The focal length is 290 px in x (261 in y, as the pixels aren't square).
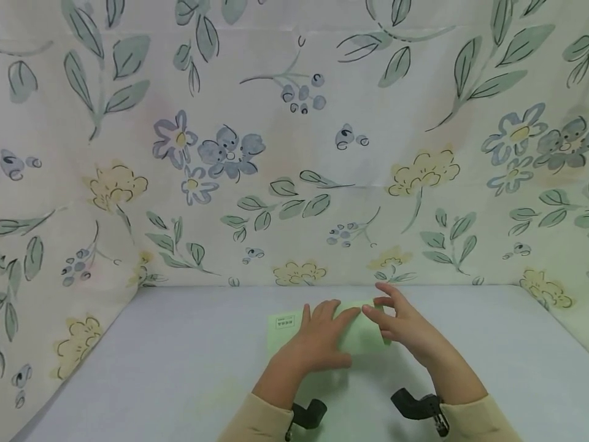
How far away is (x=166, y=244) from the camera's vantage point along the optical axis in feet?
2.242

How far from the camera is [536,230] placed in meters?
0.606

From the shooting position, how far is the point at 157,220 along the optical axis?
635 millimetres

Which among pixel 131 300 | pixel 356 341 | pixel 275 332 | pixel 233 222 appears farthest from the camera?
pixel 131 300

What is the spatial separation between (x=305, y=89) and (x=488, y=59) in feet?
0.945

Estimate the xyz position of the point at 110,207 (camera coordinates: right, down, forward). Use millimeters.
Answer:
(-347, -29, 565)

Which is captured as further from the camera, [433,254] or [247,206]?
[433,254]

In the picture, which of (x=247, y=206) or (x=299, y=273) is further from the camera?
(x=299, y=273)

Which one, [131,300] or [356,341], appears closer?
[356,341]

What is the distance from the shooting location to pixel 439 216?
587 mm

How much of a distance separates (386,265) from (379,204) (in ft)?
0.644

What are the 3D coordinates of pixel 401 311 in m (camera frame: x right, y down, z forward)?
(0.170, 0.159, 0.445)

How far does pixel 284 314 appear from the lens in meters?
0.593

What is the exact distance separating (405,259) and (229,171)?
455 millimetres

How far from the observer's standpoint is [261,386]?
0.395m

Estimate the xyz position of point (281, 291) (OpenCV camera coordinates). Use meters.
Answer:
(-0.034, 0.201, 0.742)

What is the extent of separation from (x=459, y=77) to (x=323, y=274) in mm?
523

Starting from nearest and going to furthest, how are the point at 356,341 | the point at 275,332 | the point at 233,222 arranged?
the point at 356,341 → the point at 275,332 → the point at 233,222

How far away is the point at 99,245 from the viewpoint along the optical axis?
0.622 metres

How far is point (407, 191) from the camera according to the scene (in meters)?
0.554

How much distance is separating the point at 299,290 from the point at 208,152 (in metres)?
0.434

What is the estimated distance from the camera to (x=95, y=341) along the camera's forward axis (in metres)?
0.605

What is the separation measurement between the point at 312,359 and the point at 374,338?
0.131 m
